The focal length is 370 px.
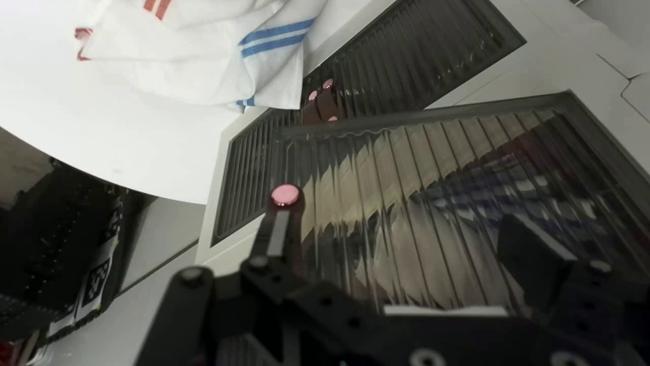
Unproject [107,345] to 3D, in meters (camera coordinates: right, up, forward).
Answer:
(-0.897, -0.661, 1.528)

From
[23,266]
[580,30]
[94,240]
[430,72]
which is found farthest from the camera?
[94,240]

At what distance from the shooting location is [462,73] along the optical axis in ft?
1.020

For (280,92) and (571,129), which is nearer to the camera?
(571,129)

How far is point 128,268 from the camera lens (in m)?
1.745

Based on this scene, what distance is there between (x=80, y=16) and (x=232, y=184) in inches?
12.20

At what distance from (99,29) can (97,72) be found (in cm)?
11.7

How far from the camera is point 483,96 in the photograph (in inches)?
11.11

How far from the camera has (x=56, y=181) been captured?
1.885 m

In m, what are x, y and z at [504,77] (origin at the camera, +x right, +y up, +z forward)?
(0.131, 0.080, 0.276)

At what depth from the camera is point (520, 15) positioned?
0.963 ft

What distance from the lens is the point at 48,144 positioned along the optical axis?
70.2 centimetres

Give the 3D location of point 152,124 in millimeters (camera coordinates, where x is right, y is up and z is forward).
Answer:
(-316, 109, 674)

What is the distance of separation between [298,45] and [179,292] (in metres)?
0.449

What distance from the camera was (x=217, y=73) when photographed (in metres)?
0.506

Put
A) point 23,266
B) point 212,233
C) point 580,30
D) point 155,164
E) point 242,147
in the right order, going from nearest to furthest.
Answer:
1. point 580,30
2. point 212,233
3. point 242,147
4. point 155,164
5. point 23,266

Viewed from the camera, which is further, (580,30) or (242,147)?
(242,147)

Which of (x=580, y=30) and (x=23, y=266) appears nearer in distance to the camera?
(x=580, y=30)

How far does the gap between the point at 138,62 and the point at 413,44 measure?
387mm

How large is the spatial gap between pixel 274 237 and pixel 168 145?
65.5cm

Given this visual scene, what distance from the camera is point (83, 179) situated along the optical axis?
197.5 cm

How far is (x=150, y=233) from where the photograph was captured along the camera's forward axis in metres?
1.777

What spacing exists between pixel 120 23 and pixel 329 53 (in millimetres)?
274
